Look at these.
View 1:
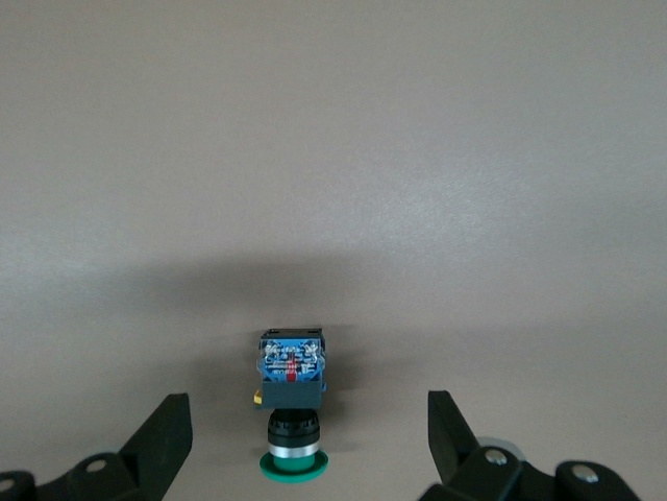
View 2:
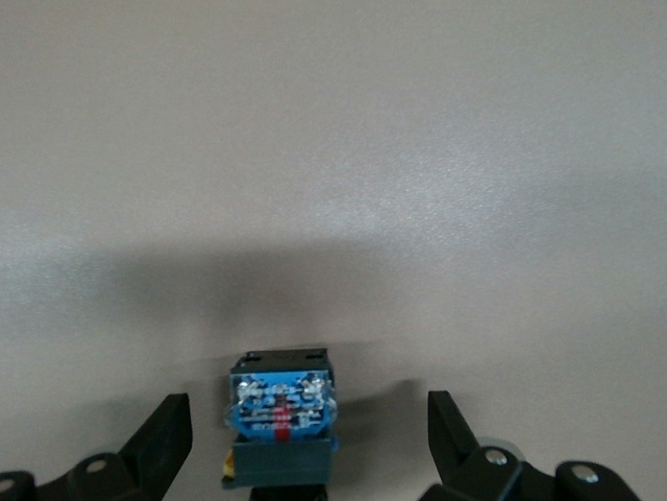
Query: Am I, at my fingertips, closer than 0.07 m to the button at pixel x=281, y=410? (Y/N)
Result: Y
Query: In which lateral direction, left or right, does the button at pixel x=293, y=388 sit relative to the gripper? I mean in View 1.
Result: For the button at pixel x=293, y=388, it's left.
